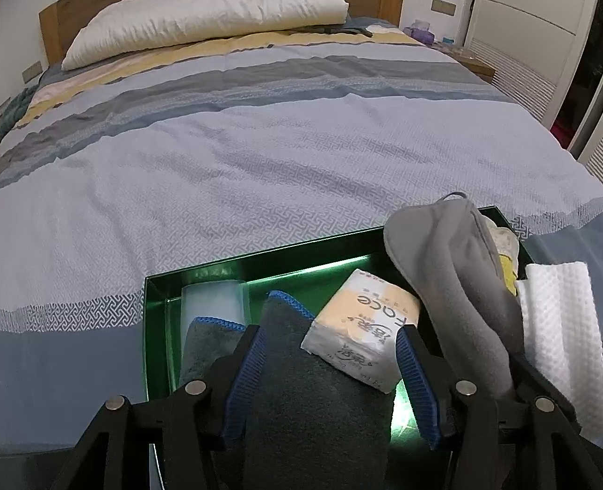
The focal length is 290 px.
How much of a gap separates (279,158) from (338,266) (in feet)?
0.480

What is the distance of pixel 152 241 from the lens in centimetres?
22.8

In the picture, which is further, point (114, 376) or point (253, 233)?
point (253, 233)

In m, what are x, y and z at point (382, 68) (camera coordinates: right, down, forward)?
(0.160, -0.375, 0.509)

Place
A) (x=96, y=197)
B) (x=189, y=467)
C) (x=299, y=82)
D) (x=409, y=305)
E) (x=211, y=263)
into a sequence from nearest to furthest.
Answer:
1. (x=189, y=467)
2. (x=409, y=305)
3. (x=211, y=263)
4. (x=96, y=197)
5. (x=299, y=82)

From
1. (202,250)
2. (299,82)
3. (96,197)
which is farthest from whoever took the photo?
(299,82)

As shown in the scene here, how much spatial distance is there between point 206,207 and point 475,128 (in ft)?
1.282

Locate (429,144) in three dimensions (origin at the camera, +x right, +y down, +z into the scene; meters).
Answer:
(0.155, -0.126, 0.318)

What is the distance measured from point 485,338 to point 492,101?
56.7cm

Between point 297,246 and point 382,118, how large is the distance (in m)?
0.264

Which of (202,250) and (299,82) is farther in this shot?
(299,82)

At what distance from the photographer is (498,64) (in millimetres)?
991

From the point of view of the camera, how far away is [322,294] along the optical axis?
0.638 feet

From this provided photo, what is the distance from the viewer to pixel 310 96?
0.398m

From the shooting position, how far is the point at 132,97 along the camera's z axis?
0.459 meters

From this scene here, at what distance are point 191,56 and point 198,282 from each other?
0.717m

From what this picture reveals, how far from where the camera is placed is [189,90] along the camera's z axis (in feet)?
1.456

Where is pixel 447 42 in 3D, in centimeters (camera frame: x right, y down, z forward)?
(75.6, -112.6, 114.7)

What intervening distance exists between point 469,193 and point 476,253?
0.151 m

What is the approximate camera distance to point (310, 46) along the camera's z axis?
0.623 m

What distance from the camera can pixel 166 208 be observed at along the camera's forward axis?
9.93 inches

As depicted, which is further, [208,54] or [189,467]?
[208,54]

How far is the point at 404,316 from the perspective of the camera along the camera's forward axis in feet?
0.466
